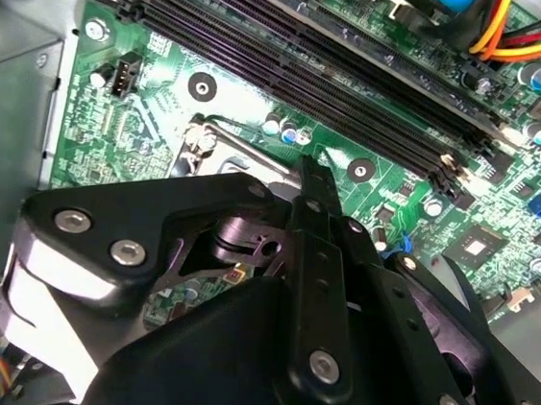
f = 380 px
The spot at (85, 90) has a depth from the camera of 0.16m.
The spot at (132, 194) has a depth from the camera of 0.09m.
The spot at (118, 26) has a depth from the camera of 0.14m.
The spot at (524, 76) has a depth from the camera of 0.14m.
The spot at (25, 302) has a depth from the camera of 0.07m.
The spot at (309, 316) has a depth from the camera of 0.07m.
